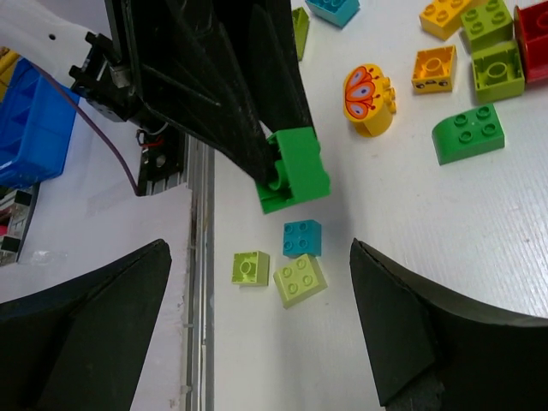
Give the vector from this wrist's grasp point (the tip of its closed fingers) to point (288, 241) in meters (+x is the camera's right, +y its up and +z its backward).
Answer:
(0.019, -0.013, -0.168)

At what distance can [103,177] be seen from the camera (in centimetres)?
60.2

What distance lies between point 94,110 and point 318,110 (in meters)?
0.55

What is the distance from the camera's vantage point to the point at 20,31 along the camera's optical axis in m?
0.36

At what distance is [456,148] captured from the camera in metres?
0.26

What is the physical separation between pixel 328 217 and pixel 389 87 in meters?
0.14

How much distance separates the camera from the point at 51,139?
0.70 m

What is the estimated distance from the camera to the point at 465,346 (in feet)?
0.20

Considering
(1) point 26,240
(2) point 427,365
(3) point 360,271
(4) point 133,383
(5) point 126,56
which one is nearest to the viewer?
(2) point 427,365

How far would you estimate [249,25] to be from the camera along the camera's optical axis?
15.7 centimetres

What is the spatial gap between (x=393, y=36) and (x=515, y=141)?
6.77 inches

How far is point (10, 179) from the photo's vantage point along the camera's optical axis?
0.73 metres

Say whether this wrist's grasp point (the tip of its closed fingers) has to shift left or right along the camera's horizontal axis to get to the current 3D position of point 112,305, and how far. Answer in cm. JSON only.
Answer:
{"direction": "left", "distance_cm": 4.0}

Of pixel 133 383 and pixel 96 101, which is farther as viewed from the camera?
pixel 96 101

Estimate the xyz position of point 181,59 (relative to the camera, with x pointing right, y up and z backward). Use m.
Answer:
(-0.043, 0.070, -0.154)

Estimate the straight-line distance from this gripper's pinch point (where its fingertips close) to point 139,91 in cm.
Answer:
10.0

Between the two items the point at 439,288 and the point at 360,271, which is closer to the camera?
the point at 439,288

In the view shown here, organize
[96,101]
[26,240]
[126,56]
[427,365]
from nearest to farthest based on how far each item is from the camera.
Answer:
[427,365] < [126,56] < [96,101] < [26,240]

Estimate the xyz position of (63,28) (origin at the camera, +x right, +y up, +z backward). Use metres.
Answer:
(-0.242, 0.209, -0.381)

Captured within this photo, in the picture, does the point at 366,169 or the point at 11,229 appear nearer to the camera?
the point at 366,169

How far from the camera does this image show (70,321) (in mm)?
76

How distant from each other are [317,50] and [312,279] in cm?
28.1

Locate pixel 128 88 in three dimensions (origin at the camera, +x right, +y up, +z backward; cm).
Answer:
(-19.0, 15.9, -43.3)

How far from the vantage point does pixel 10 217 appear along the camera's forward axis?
770mm

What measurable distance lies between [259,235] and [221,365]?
0.456ft

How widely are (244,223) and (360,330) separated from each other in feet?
0.56

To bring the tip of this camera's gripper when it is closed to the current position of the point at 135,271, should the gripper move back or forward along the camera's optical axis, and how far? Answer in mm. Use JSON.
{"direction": "back", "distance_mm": 37}
